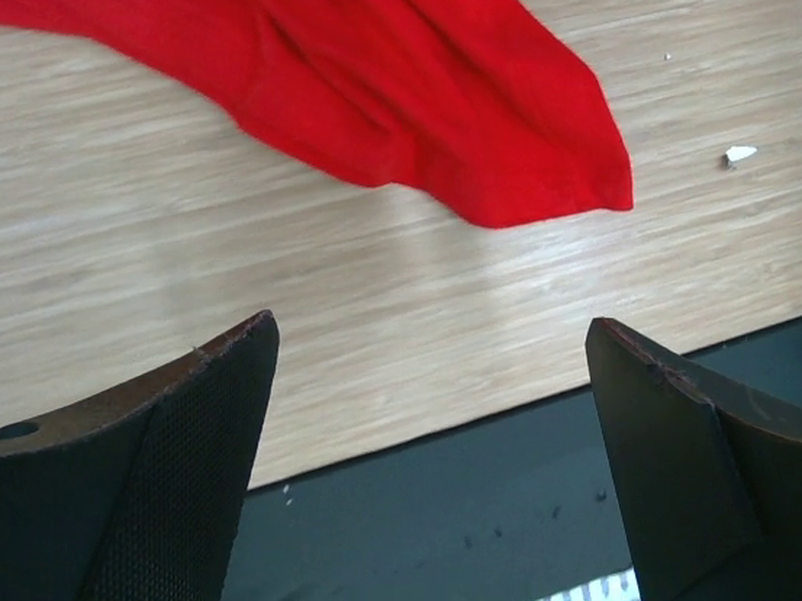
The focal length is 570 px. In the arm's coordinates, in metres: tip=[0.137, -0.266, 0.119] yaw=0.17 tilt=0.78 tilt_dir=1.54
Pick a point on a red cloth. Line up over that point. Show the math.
Red cloth: pixel (366, 41)
Spot straight below the gripper: (391, 275)
Offset right in the image ≈ -0.012 m
Offset up in the image ≈ 0.092 m
Image right, in the arm's axes = (cos(yaw), sin(yaw)) = (cos(0.17), sin(0.17)) = (0.986, 0.169)
Image up, in the arm's axes = (-sin(yaw), cos(yaw)) = (-0.169, 0.986)
Move = offset right × image right + offset up × image up = -0.012 × (0.986, 0.169) + 0.092 × (-0.169, 0.986) = (-0.027, 0.089) m
Target = tip + move = (0.137, -0.266) + (-0.027, 0.089) = (0.110, -0.177) m
Distance to move = √((-0.027)² + 0.089²) = 0.093 m
Lined up already (within 0.02 m)? 0.093 ≥ 0.02, so no
